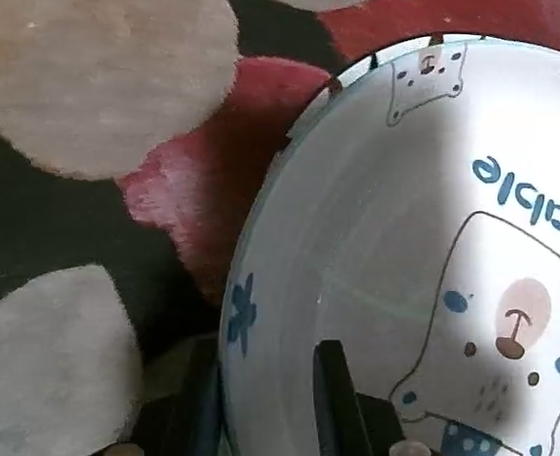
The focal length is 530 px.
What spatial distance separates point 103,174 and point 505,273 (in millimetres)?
142

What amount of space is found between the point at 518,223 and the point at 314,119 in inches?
3.15

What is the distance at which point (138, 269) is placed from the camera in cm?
17.8

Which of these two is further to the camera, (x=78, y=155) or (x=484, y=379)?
(x=78, y=155)

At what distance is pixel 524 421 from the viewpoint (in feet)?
0.481

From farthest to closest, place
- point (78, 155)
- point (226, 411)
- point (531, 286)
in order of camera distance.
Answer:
point (78, 155), point (531, 286), point (226, 411)

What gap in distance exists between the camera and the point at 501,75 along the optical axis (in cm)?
15.3

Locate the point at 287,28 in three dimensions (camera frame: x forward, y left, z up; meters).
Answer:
(0.208, -0.003, 0.082)

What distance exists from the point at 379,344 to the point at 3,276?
5.07 inches

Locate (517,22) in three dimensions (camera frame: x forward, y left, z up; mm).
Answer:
(233, -120, 103)

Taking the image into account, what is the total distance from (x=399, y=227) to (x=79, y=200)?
0.110m

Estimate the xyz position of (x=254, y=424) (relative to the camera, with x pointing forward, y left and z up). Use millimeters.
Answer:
(118, 6, -46)

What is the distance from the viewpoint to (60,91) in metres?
0.186

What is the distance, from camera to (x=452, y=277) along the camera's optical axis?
0.511ft

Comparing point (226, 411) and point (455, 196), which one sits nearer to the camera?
point (226, 411)

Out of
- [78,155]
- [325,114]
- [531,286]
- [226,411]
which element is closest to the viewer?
[226,411]

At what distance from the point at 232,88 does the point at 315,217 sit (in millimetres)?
81

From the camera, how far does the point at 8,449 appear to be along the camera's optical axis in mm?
156

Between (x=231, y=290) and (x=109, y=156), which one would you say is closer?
(x=231, y=290)

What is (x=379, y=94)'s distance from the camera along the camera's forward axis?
0.144m

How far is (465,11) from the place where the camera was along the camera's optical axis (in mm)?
228

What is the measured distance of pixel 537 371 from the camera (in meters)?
0.152

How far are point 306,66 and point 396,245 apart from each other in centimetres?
9.0
